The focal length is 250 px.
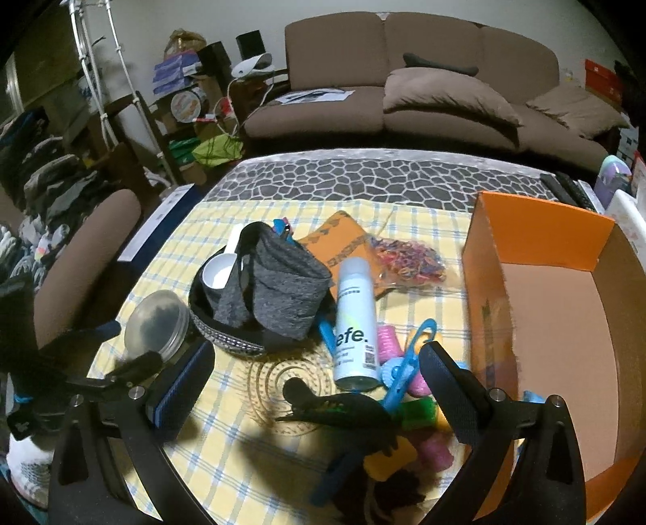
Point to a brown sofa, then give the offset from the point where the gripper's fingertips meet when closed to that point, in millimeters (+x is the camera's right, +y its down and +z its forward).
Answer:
(420,88), offset (358, -662, 513)

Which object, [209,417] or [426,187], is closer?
[209,417]

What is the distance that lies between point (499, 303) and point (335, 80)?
58.02 inches

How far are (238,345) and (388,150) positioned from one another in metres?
0.47

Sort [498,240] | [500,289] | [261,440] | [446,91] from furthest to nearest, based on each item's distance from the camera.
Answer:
1. [446,91]
2. [498,240]
3. [261,440]
4. [500,289]

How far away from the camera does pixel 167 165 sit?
102.0 centimetres

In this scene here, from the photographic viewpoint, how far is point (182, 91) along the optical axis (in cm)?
108.1

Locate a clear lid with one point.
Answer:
(157, 325)

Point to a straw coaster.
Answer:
(282, 378)

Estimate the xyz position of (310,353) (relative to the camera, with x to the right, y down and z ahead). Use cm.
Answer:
(-0.6, 7.5, 21.4)

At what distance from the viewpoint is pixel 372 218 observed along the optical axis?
0.33 m

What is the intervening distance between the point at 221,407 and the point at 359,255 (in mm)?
212

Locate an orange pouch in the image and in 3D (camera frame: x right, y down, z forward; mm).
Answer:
(338,245), at (25, -27, 287)

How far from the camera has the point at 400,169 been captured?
1.345 feet

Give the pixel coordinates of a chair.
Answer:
(80, 258)

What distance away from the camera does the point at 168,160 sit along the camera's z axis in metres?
1.02

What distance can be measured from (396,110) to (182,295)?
891 millimetres

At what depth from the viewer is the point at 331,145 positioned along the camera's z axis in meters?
0.92

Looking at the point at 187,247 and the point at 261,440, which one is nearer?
the point at 261,440

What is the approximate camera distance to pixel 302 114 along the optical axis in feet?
2.79

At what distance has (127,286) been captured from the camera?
1.938ft

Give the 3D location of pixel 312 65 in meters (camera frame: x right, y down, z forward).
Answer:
(-0.028, -1.193, 1.103)

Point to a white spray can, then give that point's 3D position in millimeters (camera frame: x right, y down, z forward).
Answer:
(355, 322), at (30, 41, 185)
